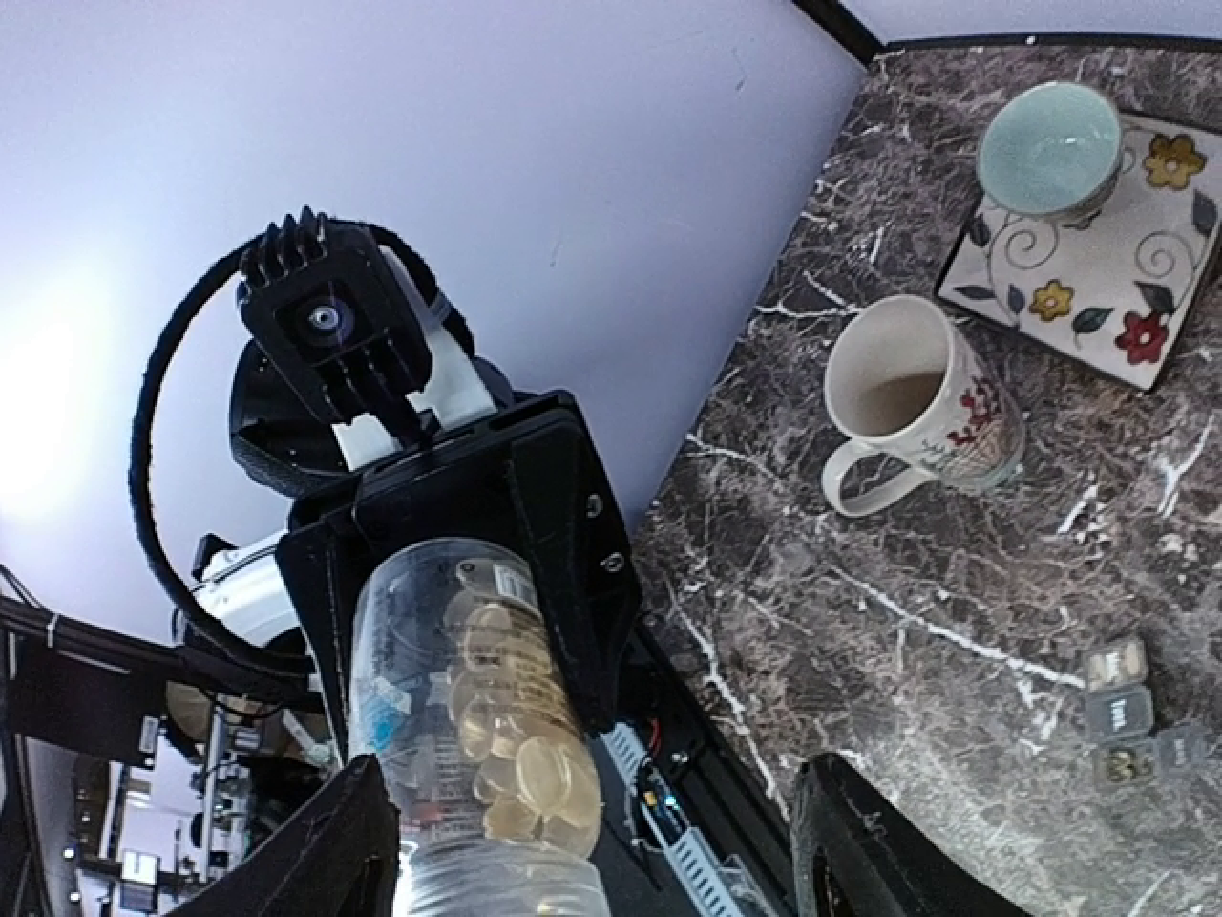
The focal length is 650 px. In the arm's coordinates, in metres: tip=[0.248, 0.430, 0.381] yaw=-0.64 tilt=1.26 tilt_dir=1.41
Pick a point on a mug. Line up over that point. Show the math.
Mug: at (909, 392)
Spot straight below the gripper: (1107, 743)
Gap right in the picture ≈ -0.049 m
Gap up in the picture ≈ 0.242 m
Picture right, in the arm's axes = (cos(yaw), sin(yaw)) = (cos(-0.64), sin(-0.64)) = (0.802, -0.597)
Picture up, in the arm's axes = (-sin(yaw), cos(yaw)) = (0.597, 0.802)
Move = gap right × picture right + gap up × picture up = -0.049 × (0.802, -0.597) + 0.242 × (0.597, 0.802) = (0.105, 0.223) m
Goal = tip + move = (0.248, 0.430) + (0.105, 0.223) = (0.353, 0.653) m
Distance to move = √(0.105² + 0.223²) = 0.246 m
Lined up before moving (within 0.02 m)? 0.246 ≥ 0.02, so no
